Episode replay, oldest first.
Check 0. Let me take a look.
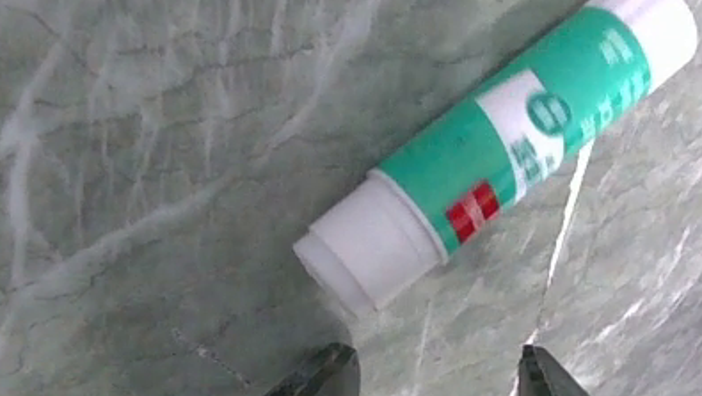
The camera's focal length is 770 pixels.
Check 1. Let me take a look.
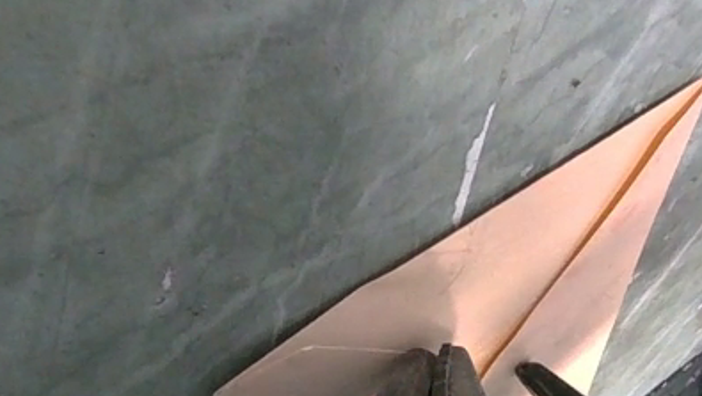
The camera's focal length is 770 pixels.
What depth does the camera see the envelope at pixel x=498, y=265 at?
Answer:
14.2 cm.
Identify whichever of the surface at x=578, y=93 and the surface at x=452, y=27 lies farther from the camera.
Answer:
The surface at x=578, y=93.
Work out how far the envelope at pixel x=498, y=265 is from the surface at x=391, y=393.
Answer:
4.1 cm.
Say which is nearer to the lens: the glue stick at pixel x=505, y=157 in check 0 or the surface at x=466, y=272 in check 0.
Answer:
The glue stick at pixel x=505, y=157 in check 0.
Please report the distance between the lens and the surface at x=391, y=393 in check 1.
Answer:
11.2 cm.
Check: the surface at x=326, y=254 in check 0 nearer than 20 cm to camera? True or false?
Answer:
True.
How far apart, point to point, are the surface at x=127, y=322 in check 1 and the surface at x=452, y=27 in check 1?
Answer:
5.2 cm.
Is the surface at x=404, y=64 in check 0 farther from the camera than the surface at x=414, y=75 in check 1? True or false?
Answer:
True.
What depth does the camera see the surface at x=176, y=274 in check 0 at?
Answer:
12.2 cm.
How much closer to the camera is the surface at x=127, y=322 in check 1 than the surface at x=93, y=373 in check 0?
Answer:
3.1 cm.
